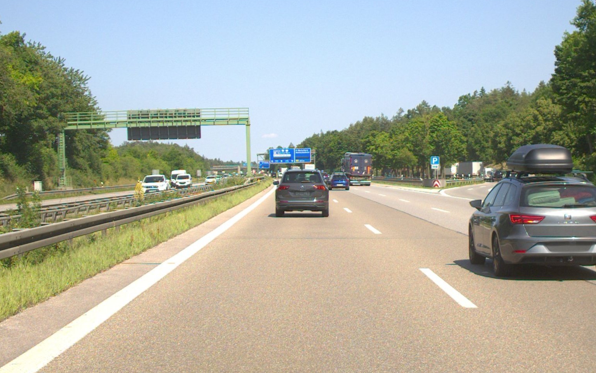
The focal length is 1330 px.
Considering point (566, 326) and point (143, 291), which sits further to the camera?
point (143, 291)

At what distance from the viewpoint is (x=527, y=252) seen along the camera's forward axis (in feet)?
56.0

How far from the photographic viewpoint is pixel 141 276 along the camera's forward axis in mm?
18638

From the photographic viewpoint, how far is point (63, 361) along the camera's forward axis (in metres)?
10.4

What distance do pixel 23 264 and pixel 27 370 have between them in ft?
23.6

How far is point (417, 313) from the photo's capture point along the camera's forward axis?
13.9 meters

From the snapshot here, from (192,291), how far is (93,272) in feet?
7.56

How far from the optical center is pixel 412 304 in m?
14.8

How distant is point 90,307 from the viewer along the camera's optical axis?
1441cm

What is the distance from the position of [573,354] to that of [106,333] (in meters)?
4.18

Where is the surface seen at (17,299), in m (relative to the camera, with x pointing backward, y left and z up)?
(-13.85, 2.91, -1.17)

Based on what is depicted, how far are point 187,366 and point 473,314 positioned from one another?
4528mm

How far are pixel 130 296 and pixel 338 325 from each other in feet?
11.6

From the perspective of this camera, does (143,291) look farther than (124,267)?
No

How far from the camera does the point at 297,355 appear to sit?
10.9 m

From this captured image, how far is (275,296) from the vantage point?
622 inches

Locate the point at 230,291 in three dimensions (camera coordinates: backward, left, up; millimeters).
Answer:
(-16384, 826, -1284)

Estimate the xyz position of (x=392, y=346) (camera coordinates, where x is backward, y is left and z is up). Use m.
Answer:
(-11.42, -0.81, -1.37)

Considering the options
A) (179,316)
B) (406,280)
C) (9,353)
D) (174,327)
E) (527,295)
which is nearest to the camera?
(9,353)

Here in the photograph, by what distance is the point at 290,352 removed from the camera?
1095cm

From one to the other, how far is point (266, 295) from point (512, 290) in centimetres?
315

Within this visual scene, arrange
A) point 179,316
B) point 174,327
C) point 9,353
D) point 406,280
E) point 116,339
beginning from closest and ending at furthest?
point 9,353
point 116,339
point 174,327
point 179,316
point 406,280
